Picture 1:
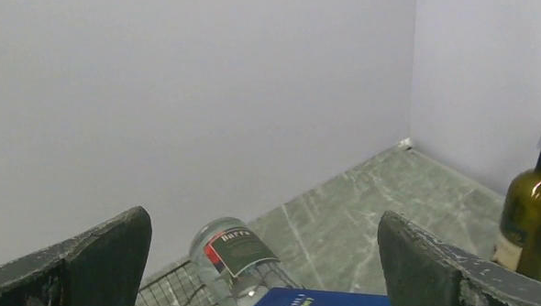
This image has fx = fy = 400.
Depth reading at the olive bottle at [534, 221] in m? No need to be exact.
About 0.48 m

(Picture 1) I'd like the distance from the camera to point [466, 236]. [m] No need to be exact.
About 0.69 m

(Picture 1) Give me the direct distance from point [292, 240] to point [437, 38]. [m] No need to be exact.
About 0.50 m

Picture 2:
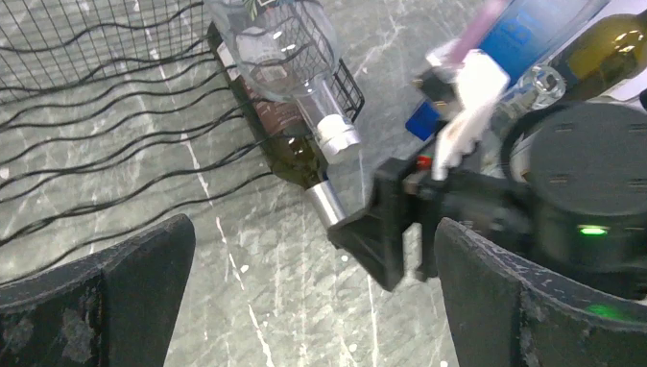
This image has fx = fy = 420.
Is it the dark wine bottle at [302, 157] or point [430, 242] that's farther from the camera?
The dark wine bottle at [302, 157]

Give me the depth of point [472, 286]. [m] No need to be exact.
About 0.11 m

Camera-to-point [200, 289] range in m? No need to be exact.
About 0.43 m

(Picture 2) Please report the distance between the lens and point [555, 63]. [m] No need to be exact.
About 0.49 m

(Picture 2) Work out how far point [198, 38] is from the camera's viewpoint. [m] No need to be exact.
About 0.53 m

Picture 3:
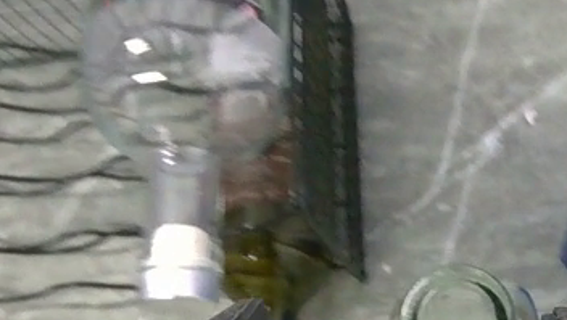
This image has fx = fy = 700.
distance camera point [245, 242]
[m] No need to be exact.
About 0.40 m

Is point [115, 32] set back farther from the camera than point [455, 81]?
No

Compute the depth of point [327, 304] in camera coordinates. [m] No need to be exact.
About 0.44 m

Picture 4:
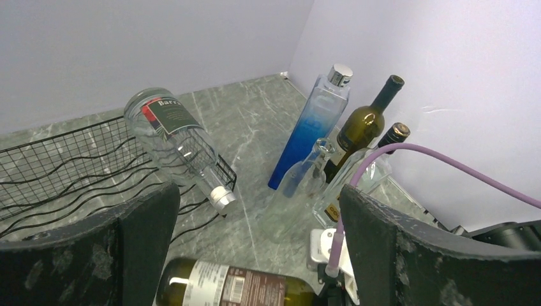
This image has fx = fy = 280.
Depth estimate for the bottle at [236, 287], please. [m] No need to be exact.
About 0.35 m

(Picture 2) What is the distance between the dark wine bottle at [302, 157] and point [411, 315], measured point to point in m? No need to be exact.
About 0.22 m

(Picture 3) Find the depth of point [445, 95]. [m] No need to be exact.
About 0.48 m

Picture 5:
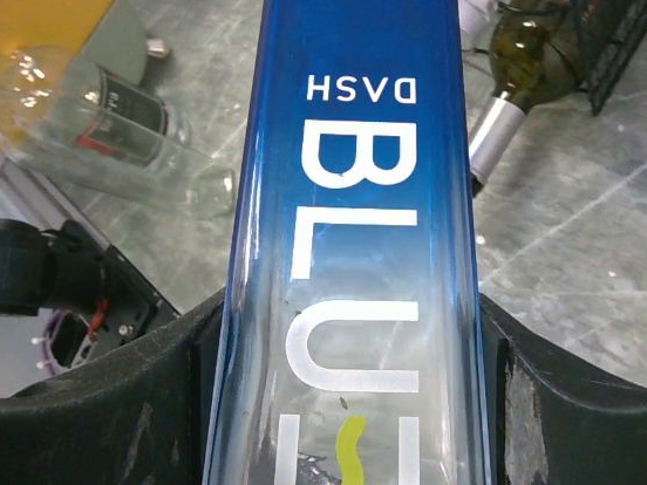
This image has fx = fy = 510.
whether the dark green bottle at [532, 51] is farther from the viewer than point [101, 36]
No

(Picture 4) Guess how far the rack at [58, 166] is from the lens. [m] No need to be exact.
About 0.52 m

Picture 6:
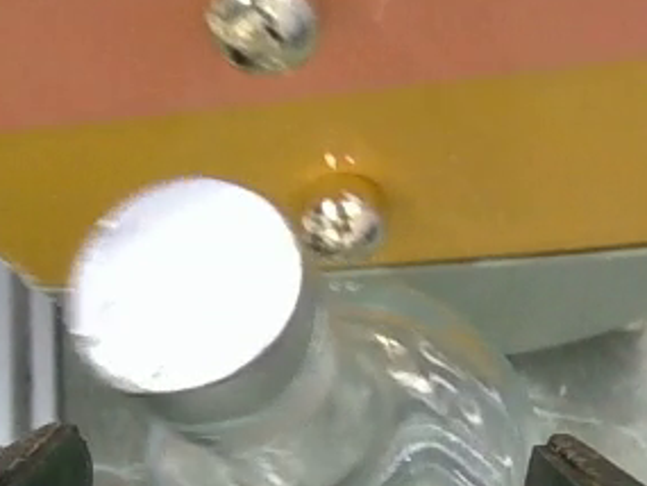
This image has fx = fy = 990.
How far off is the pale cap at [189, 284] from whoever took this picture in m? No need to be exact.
About 0.13 m

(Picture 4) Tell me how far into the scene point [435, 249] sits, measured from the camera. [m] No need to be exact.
About 0.07 m

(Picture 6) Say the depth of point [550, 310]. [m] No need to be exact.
About 0.30 m

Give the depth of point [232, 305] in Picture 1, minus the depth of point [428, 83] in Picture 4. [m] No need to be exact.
-0.21 m

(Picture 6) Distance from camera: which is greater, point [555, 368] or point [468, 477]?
Point [555, 368]

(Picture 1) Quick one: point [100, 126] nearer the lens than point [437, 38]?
Yes

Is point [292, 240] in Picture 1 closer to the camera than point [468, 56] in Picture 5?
No

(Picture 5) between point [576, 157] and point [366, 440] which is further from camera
Point [576, 157]

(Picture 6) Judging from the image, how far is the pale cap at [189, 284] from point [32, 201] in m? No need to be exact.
About 0.14 m

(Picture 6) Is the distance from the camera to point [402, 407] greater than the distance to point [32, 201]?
No

